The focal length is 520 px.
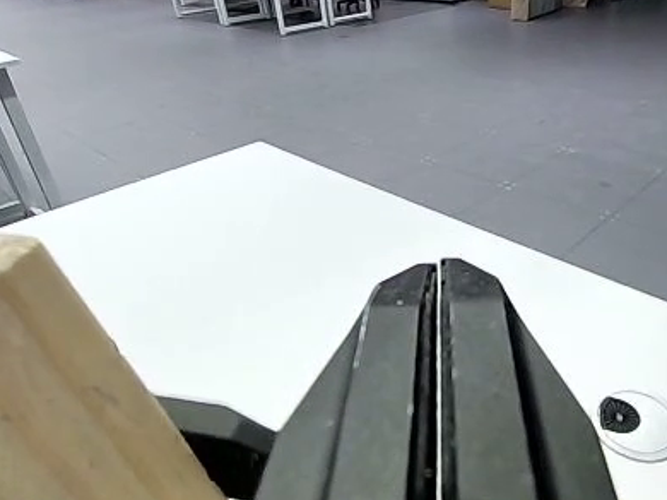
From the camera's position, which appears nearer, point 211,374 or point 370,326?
point 370,326

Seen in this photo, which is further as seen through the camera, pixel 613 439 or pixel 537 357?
pixel 613 439

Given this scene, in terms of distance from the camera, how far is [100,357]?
109 mm

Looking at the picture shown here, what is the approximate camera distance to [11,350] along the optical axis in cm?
9.6

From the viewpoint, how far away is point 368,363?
73mm

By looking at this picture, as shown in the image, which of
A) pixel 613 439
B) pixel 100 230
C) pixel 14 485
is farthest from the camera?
pixel 100 230

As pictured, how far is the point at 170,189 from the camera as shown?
2.511 feet

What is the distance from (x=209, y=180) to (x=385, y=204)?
276mm

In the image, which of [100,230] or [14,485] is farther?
[100,230]

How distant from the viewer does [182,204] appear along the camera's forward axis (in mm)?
715

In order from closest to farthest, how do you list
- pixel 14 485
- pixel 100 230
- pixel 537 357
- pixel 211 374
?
pixel 537 357 < pixel 14 485 < pixel 211 374 < pixel 100 230

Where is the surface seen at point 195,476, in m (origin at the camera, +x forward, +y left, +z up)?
(0.127, 0.031, -0.052)

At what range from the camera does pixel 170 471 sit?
119mm

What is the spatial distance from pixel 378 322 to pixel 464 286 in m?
0.016

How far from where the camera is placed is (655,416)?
31.2 centimetres

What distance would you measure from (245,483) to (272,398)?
9.94 inches

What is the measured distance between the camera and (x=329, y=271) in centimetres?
52.6

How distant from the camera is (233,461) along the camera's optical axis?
0.147 meters

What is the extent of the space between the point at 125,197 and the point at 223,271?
0.272 metres

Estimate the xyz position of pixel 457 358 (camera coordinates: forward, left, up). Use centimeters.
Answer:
(6.9, -1.7, -1.5)

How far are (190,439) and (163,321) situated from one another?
37.8 centimetres

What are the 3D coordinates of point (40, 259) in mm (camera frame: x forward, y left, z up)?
(108, 53, -2)

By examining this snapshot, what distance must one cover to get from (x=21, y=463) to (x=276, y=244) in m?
0.498
